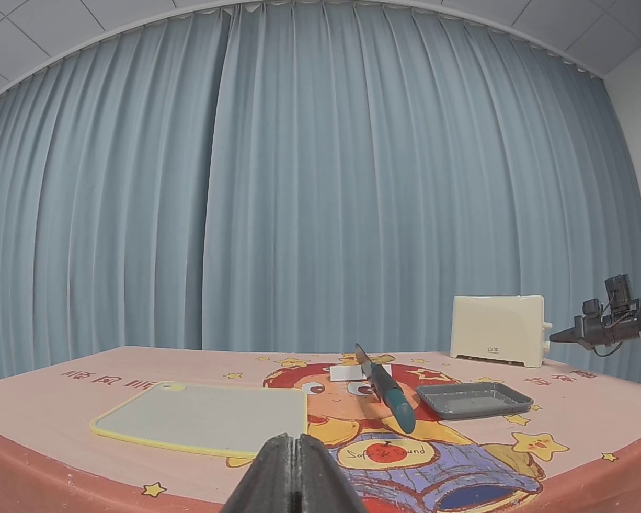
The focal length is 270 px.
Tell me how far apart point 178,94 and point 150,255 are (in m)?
0.934

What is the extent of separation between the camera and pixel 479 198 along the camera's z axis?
134.4cm

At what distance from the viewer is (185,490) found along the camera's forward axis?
0.465ft

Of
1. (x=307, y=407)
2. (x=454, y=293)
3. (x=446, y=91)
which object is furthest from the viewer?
(x=446, y=91)

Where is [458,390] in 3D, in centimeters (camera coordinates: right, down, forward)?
(22.1, 20.0, 37.2)

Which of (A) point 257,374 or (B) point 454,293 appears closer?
(A) point 257,374

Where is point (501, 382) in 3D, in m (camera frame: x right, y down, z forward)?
(0.337, 0.213, 0.417)

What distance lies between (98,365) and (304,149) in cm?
119.8

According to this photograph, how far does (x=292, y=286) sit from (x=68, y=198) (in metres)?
1.435

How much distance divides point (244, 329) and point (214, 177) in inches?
28.74

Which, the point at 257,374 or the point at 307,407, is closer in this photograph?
the point at 307,407

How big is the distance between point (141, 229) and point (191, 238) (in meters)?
0.296

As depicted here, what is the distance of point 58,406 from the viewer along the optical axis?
22.5cm

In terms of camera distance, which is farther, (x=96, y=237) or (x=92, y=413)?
(x=96, y=237)

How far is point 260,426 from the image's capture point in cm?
26.2

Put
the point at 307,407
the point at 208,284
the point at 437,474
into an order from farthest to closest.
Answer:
the point at 208,284 → the point at 307,407 → the point at 437,474

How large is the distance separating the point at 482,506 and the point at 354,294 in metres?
1.068

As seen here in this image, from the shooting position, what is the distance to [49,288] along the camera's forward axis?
3.634 feet

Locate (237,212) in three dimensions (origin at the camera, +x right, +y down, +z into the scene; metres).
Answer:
(-0.378, -0.211, 1.234)

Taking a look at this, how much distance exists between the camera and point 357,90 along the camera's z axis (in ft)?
4.590

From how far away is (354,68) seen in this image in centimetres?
142.7

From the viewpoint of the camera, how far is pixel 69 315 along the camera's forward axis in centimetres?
109.3

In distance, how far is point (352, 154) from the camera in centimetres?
131.9
